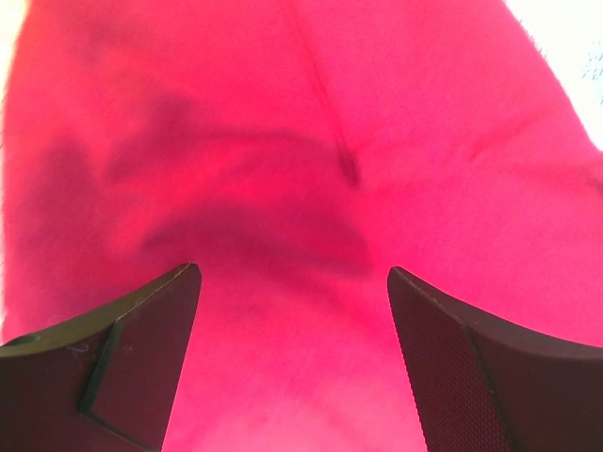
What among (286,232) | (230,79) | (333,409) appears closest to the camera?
(230,79)

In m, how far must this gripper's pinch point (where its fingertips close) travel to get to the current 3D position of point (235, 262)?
0.027

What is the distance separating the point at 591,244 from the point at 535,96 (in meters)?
0.078

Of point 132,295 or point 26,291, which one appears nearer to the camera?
point 132,295

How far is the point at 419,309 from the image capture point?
0.365ft

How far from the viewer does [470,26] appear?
136mm

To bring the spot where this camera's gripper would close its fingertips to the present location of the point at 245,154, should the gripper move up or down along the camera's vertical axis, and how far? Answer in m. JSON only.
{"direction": "up", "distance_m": 0.047}

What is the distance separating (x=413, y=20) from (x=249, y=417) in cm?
19.6

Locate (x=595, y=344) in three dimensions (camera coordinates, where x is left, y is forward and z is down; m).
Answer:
(-0.155, 0.188, 0.059)

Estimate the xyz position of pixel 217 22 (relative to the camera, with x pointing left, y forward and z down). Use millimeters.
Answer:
(27, 127, -72)

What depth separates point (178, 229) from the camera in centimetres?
15.2

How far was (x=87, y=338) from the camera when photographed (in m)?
0.075

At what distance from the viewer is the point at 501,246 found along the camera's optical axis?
0.557ft

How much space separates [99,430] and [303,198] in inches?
4.13

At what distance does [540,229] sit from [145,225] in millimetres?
174

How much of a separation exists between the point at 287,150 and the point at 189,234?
0.174 feet

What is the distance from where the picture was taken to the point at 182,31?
0.416 feet

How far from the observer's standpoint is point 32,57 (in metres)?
0.128

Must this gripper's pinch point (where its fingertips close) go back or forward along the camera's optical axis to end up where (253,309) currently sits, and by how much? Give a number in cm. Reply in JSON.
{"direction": "forward", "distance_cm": 1.9}

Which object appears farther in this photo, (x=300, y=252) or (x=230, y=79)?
(x=300, y=252)

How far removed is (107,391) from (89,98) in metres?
0.104

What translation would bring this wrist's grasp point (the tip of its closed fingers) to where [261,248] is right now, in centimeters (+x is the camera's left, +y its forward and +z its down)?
(1.3, 1.0, -1.0)

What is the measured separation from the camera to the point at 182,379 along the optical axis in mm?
177

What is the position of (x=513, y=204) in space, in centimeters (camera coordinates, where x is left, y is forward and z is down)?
(-9.8, 16.4, -1.1)

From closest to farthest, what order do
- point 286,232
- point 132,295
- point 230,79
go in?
point 132,295
point 230,79
point 286,232

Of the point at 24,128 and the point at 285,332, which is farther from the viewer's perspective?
the point at 285,332

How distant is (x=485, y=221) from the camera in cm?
16.6
